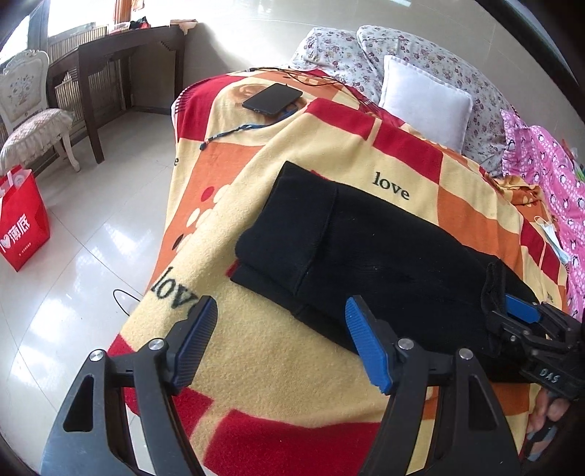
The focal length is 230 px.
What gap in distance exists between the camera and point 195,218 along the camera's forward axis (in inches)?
14.28

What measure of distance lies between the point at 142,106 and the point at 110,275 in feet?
5.903

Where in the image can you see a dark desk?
(123,55)

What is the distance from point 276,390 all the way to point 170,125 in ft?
5.748

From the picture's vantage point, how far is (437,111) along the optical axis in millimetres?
566

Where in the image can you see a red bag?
[22,216]

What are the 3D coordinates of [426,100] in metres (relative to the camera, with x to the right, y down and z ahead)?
(0.525, -0.499, 0.570)

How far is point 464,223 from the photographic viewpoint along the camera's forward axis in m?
0.246

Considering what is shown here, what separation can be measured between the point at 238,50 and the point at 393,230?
1.544 meters

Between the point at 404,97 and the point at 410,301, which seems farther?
the point at 404,97

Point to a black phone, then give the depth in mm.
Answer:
(272, 99), 412 mm

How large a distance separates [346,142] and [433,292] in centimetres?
22.3

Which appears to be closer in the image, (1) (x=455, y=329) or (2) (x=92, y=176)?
(1) (x=455, y=329)

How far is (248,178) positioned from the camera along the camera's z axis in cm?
22.3

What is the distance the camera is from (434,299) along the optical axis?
0.468 feet

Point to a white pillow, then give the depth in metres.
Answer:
[424, 103], 0.574 metres

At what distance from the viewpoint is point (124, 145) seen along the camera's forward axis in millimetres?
1173

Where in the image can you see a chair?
(29, 121)

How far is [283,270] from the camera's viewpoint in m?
0.139

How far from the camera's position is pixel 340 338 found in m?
0.130

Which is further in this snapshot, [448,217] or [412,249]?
[448,217]

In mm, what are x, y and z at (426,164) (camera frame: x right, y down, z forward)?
(221, -115, 278)
